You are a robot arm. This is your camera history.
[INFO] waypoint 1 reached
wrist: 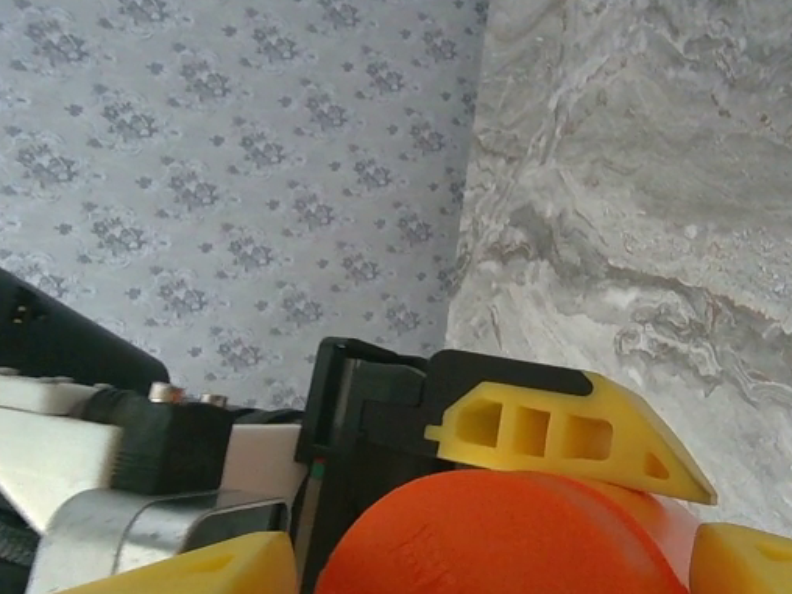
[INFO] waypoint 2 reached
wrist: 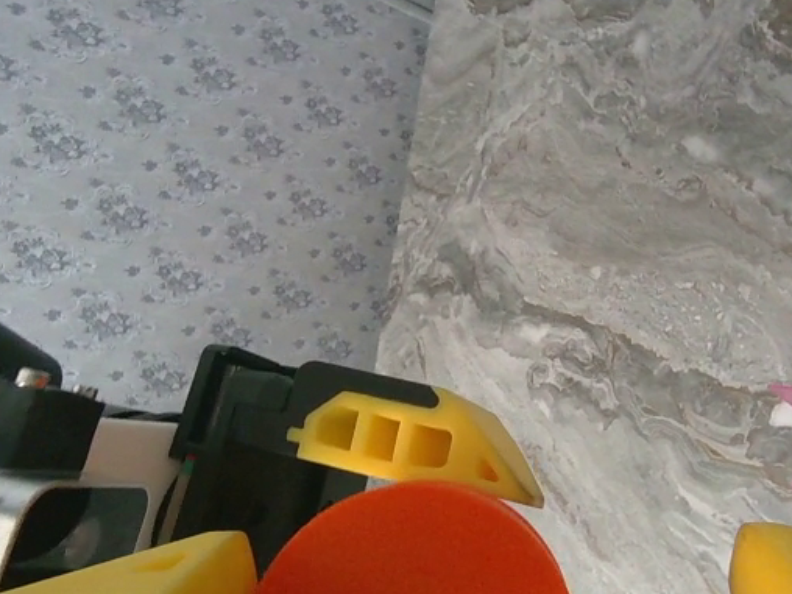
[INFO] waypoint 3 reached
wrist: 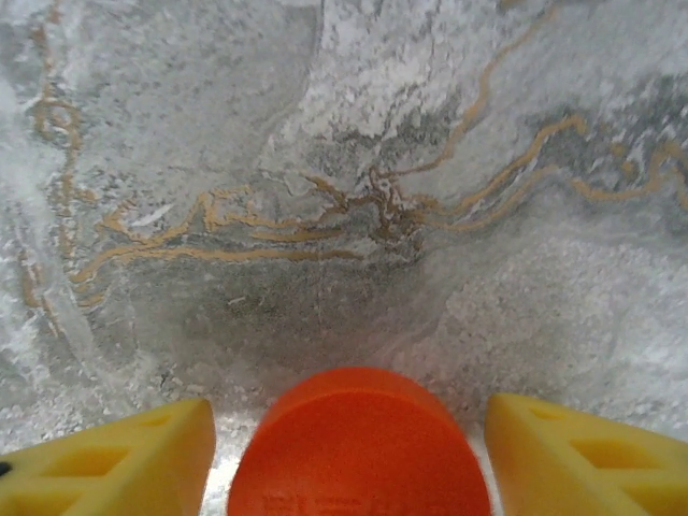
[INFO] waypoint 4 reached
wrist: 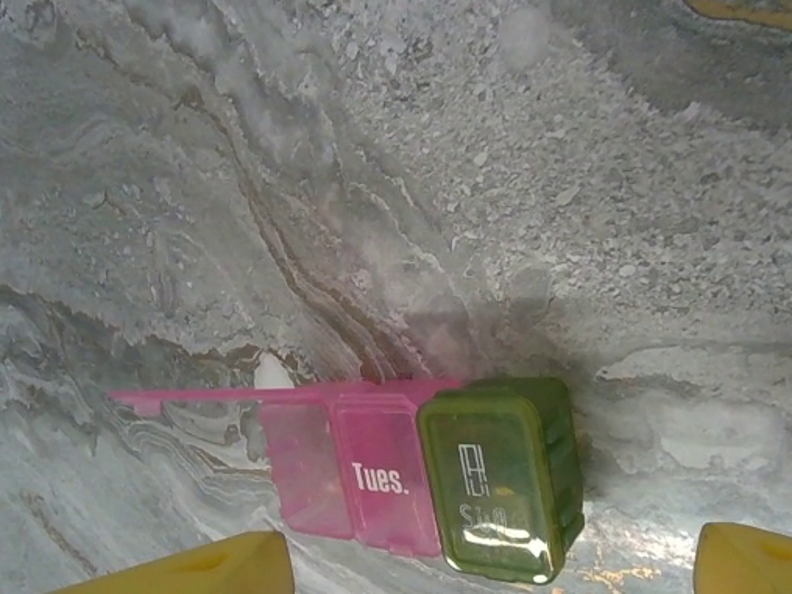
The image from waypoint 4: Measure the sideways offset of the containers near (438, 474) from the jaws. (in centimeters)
left: 1.1 centimetres
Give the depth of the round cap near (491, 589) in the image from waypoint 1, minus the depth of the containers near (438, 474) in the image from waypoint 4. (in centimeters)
-5.4 centimetres
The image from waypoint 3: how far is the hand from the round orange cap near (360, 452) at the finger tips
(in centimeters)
1.6 centimetres
